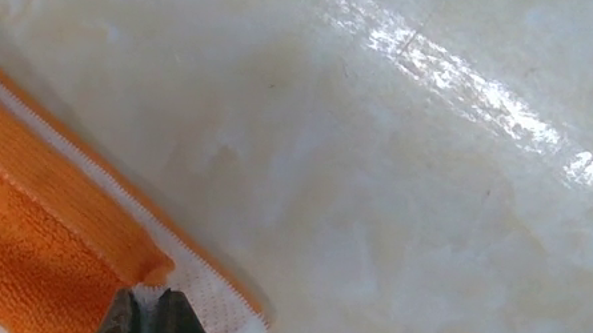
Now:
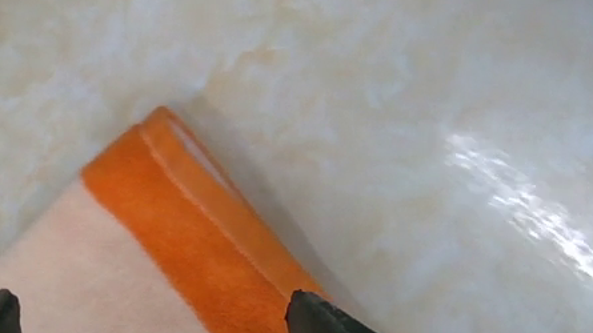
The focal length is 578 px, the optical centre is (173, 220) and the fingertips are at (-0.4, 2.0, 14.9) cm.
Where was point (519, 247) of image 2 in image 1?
[420, 104]
